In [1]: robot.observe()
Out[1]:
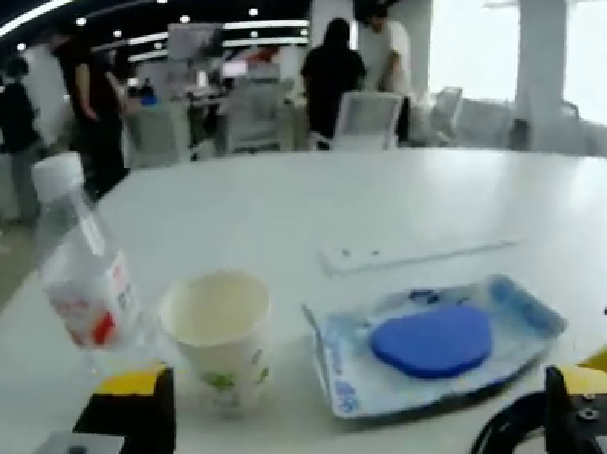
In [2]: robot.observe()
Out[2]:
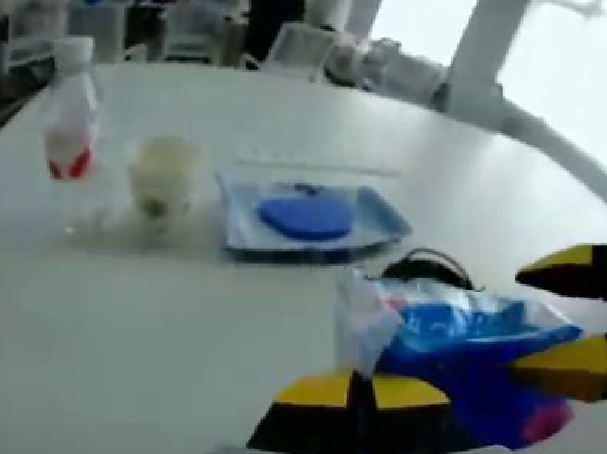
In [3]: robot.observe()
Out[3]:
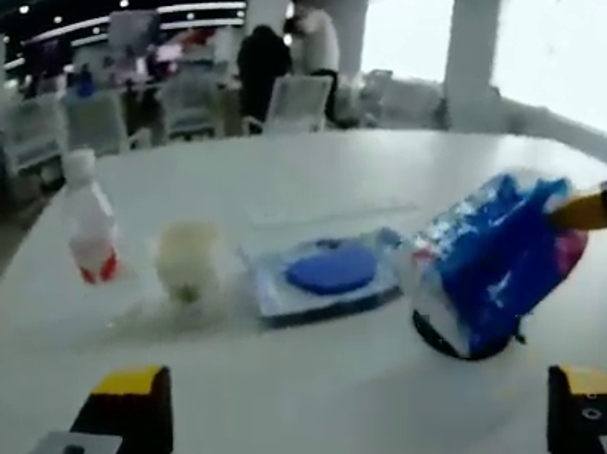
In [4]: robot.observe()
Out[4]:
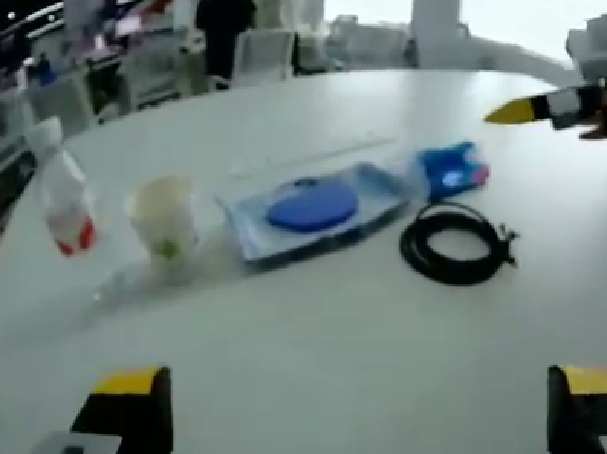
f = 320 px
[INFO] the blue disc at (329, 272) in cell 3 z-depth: 36 centimeters
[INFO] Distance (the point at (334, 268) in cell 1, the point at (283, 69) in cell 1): 552 centimeters
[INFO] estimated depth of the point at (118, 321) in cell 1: 17 centimeters
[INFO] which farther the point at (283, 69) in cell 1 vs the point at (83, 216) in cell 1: the point at (283, 69) in cell 1
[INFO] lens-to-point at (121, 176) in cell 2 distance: 34 centimeters
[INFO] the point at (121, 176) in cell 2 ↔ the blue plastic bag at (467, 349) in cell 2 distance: 39 centimeters
